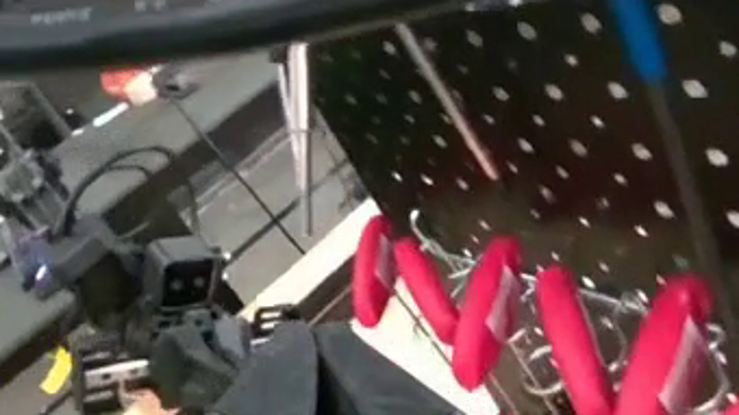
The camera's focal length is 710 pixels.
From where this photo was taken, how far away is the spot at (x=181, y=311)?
0.520 metres
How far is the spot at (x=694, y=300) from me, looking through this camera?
0.262 metres
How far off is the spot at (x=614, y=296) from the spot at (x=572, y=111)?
0.091 metres
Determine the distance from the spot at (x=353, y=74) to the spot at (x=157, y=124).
0.946 metres
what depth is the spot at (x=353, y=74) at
0.351 metres
